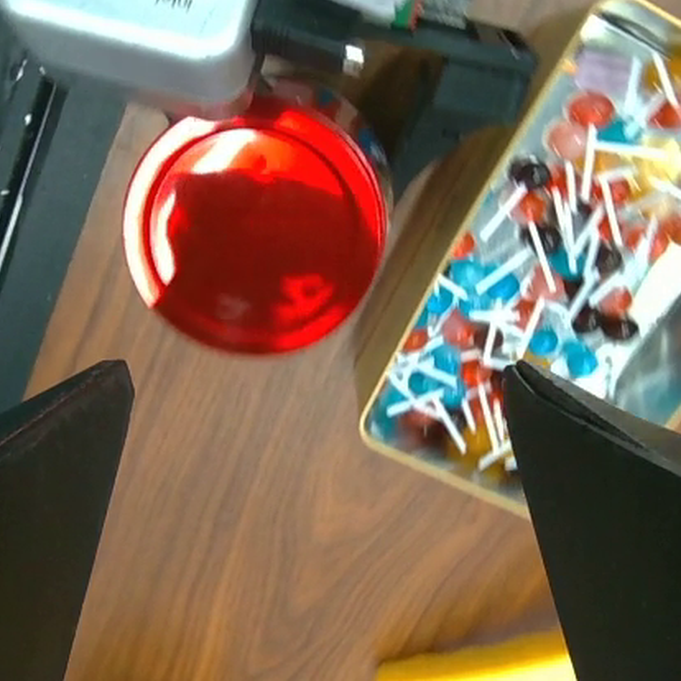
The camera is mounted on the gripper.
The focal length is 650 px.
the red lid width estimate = 6.1 cm
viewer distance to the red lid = 15.0 cm
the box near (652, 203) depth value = 26.8 cm
